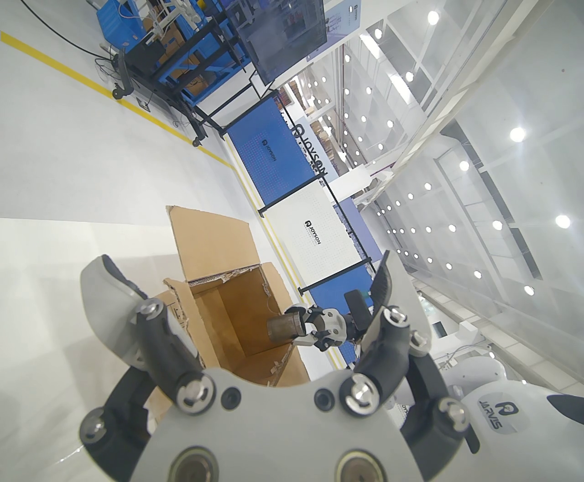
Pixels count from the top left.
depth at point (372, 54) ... 438.5cm
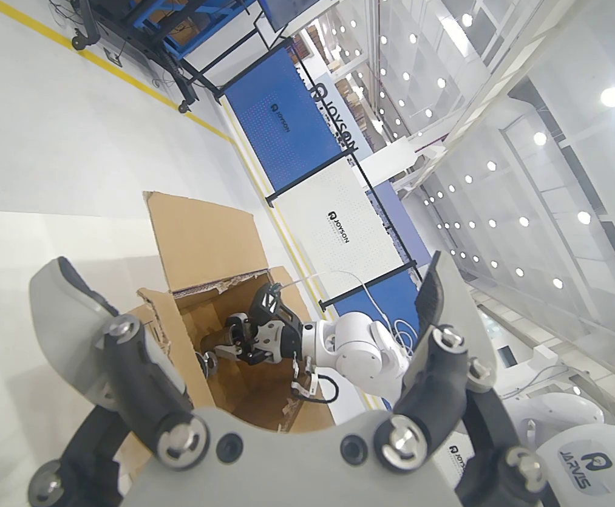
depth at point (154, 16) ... 218.0cm
